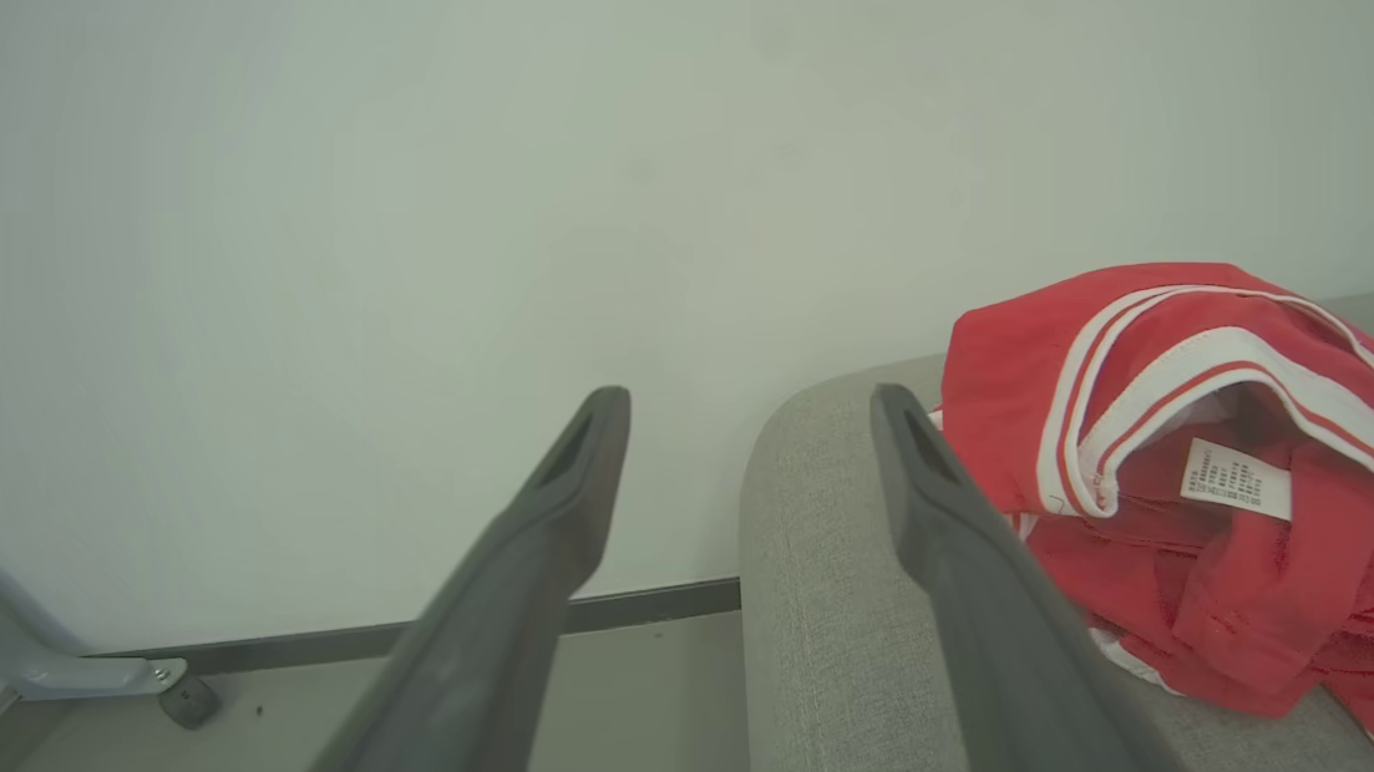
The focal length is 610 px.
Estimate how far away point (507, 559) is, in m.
0.075
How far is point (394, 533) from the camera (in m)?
0.630
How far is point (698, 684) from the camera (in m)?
0.640
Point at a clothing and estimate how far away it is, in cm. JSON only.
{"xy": [1222, 478], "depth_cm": 19.8}
